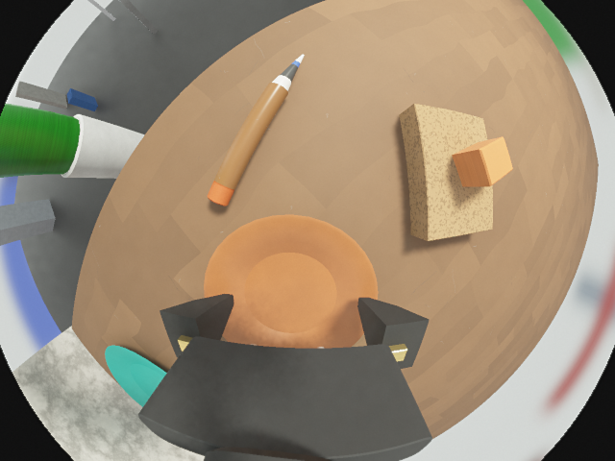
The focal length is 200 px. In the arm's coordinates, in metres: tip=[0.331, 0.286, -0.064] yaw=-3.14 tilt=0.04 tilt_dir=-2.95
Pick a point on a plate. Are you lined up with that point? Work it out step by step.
Plate: at (291, 283)
Where the gripper would land: (295, 293)
Offset right in the picture ≈ -0.003 m
Offset up in the picture ≈ 0.010 m
Picture right, in the arm's axes = (cos(yaw), sin(yaw)) = (cos(-3.14), sin(-3.14)) = (-1.000, -0.002)
Picture up, in the arm's axes = (-sin(yaw), cos(yaw)) = (0.002, -1.000)
Move = offset right · picture right + offset up · picture up = -0.003 · (-1.000, -0.002) + 0.010 · (0.002, -1.000) = (0.003, -0.010) m
New position = tip + move = (0.331, 0.286) + (0.003, -0.010) = (0.334, 0.276) m
Distance to move = √(0.003² + (-0.010)²) = 0.010 m
Lined up (within 0.02 m)? 0.010 < 0.02, so yes
